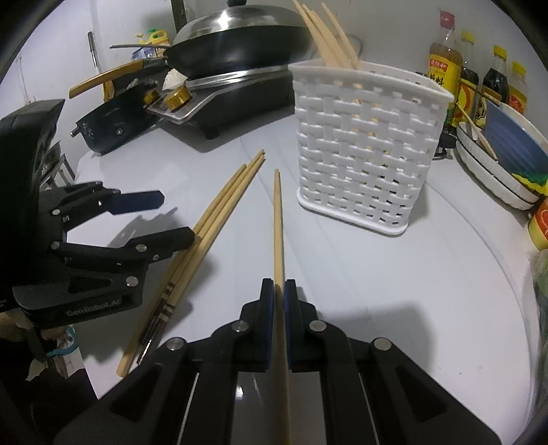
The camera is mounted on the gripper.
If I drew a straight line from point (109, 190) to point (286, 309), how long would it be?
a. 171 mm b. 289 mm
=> a
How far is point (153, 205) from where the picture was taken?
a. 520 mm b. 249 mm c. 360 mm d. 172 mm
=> d
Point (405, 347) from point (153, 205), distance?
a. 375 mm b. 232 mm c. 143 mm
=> b
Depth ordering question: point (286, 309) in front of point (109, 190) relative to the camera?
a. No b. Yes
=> b
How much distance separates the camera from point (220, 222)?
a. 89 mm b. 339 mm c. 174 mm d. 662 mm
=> c
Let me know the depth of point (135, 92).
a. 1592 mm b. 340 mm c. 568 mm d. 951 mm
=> b
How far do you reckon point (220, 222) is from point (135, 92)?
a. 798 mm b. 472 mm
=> b
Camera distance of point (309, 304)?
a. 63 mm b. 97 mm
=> b
